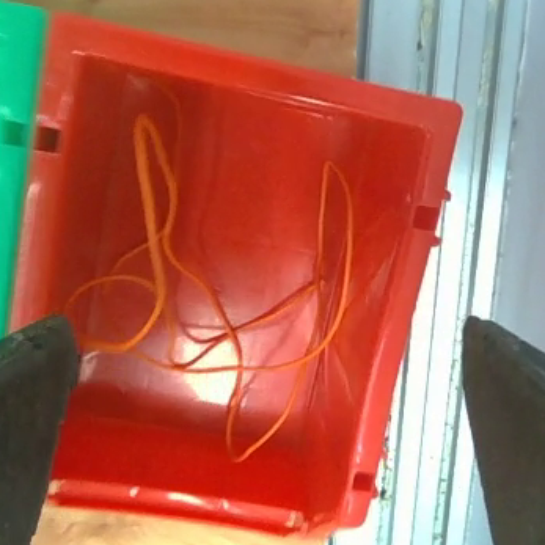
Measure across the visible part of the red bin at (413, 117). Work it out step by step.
Actual span ≈ 11.8 cm
Edge pixels: (19, 253), (411, 317)
Apparent span = √((411 - 19)² + (317 - 253)²) = 397 px
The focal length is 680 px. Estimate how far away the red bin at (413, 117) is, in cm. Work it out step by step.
Depth = focal length × actual span / apparent span = 680 × 11.8 / 397 = 20.2 cm
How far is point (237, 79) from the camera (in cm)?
18.8
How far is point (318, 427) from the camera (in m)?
0.270
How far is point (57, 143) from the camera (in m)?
0.189
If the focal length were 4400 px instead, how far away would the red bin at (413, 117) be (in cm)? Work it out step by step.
Depth = focal length × actual span / apparent span = 4400 × 11.8 / 397 = 130.8 cm
